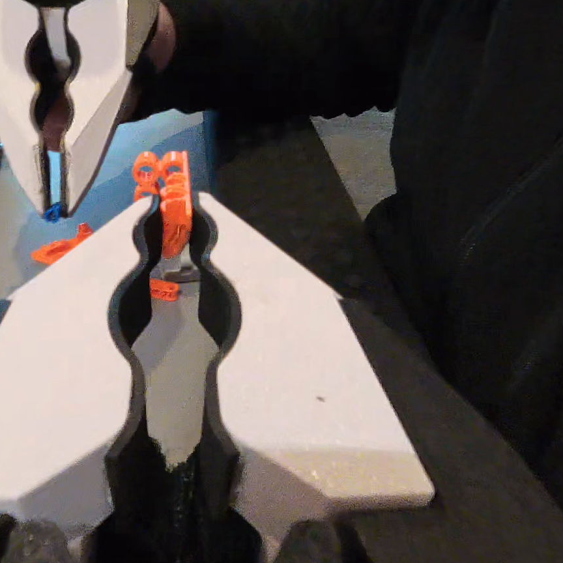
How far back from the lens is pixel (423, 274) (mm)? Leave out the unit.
293
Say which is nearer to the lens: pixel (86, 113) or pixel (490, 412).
pixel (86, 113)
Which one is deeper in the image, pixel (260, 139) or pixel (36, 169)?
pixel (260, 139)
